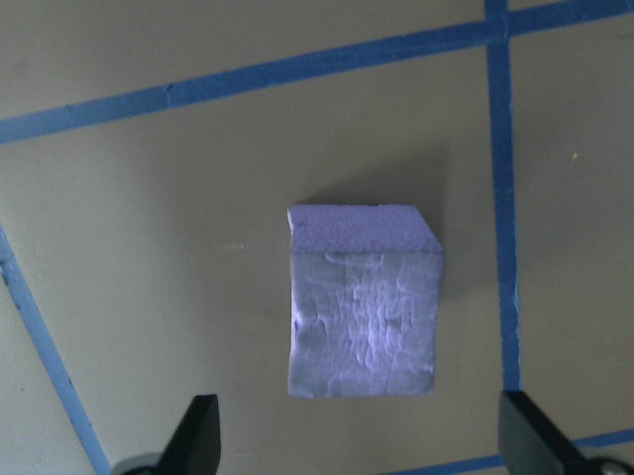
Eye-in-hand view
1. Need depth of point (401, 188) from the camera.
21.5 centimetres
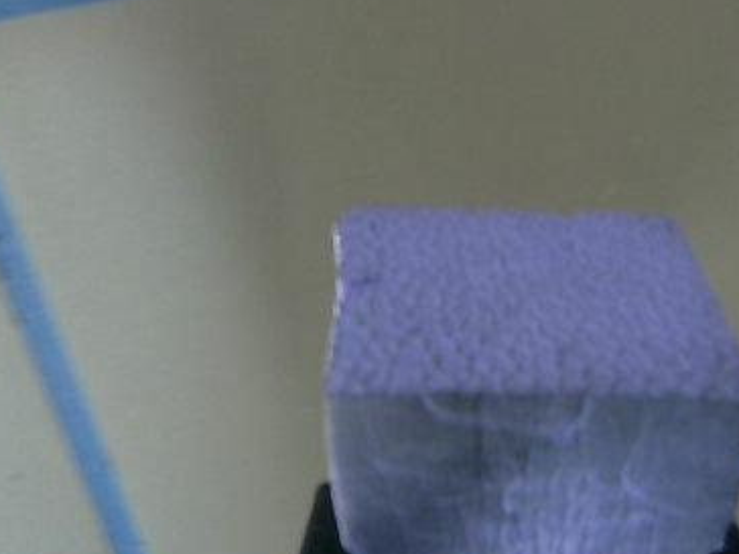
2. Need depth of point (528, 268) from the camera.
14.4 centimetres
